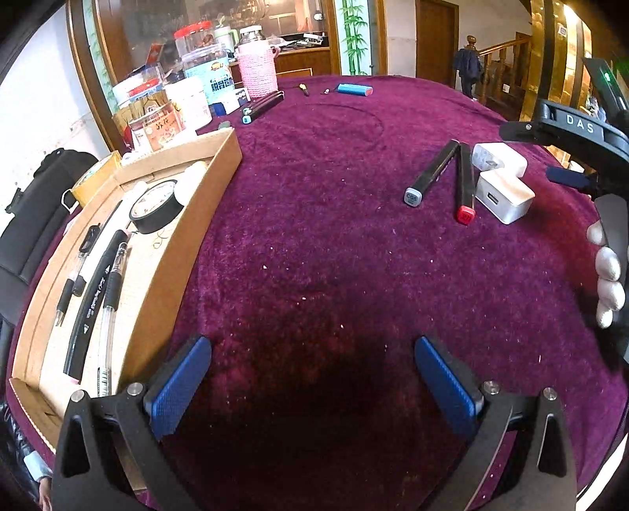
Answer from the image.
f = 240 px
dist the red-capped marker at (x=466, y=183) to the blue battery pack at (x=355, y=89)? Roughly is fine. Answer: 36 cm
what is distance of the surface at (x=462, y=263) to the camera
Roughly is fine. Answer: 14 cm
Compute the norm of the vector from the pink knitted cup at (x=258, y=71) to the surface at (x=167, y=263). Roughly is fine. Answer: 50 cm
